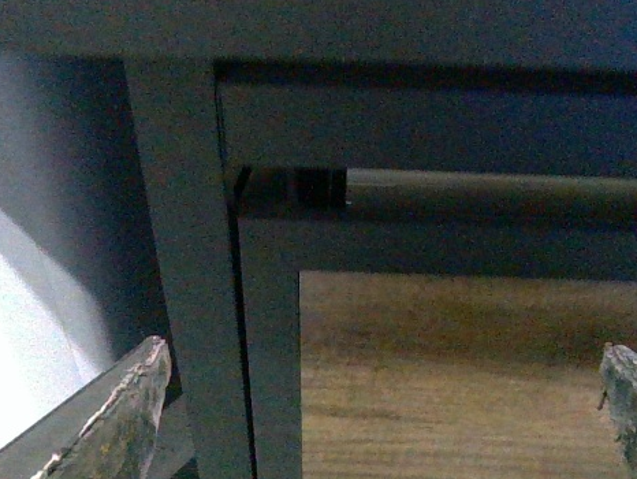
- Please tell me whether point (487,299) or point (439,472) is farther from the camera.
- Point (439,472).
- In terms of distance from the camera, does point (507,461) exceed point (414,34)?
- yes
- How far away does point (342,294) sit from the point where this was shot?
- About 248 mm from the camera.
- how far is it point (414,34) to point (507,461)
- Looks like 265 mm.
- So how far away from us is point (629,400) in this picture?
- It's about 89 mm away.
- What distance is point (369,56) from the camera at?
- That's 150 mm.
